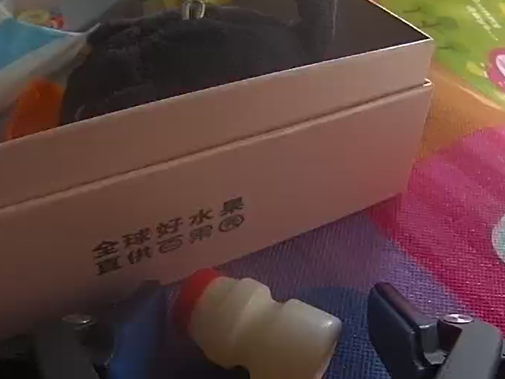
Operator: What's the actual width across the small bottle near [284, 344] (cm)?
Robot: 2.2 cm
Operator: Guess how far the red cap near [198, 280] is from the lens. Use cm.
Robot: 15.3 cm
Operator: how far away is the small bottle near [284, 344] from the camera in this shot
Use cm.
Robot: 13.5 cm
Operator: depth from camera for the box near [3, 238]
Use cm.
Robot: 12.8 cm
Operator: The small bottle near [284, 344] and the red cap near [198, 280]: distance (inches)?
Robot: 1.3 in
